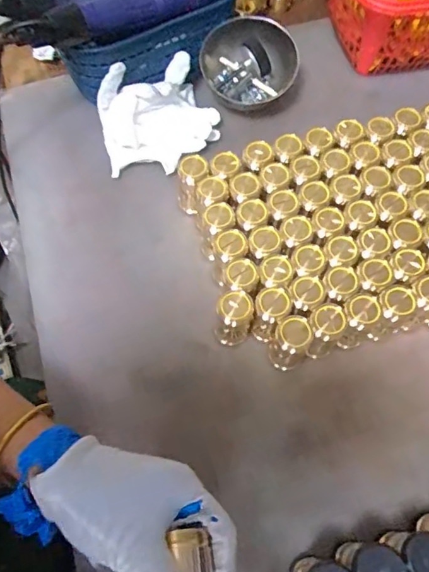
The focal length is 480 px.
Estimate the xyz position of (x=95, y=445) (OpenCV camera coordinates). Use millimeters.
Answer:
(-74, 99, 296)

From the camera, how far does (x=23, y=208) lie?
21.88 inches

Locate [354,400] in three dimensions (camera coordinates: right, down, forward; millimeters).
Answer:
(130, 106, 450)

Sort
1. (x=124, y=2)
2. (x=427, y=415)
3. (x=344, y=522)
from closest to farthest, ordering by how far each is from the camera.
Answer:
(x=344, y=522), (x=427, y=415), (x=124, y=2)

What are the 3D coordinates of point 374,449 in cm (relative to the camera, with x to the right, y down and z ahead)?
(14.2, 14.6, 43.1)

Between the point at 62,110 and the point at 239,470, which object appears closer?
the point at 239,470

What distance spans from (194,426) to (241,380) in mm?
61

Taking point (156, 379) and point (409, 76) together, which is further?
point (409, 76)

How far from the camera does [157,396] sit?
458 mm

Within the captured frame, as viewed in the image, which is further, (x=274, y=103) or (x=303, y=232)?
(x=274, y=103)

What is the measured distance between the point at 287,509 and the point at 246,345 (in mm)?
148

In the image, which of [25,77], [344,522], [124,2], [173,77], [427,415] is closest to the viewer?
[344,522]

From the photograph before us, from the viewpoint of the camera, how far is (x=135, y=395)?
18.02 inches

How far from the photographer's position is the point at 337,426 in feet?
1.450

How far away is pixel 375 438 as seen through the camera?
1.428ft

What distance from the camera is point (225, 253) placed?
0.446m

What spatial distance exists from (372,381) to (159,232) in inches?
10.46

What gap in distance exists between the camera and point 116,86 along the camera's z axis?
1.787 feet

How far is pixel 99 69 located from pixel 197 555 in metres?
0.492

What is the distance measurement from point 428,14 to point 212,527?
21.67 inches

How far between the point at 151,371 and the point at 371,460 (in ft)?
0.704

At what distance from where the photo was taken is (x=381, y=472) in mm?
422

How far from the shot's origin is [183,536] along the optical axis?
0.256 m
